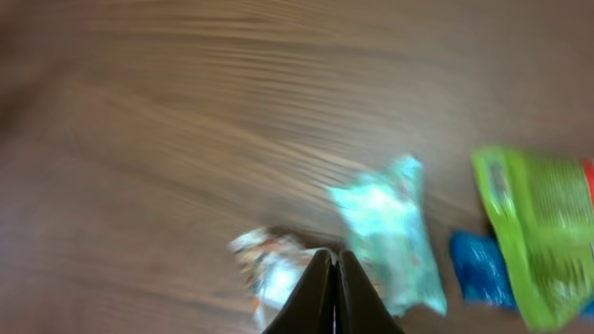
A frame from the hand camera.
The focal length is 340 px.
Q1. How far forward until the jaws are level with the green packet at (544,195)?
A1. Around 158 mm

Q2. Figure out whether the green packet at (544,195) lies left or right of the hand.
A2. Right

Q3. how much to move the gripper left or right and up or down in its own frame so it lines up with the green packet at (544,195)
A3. 168 mm right; 79 mm down

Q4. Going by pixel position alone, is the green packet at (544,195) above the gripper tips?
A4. Yes

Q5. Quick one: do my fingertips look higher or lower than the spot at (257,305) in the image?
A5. Higher

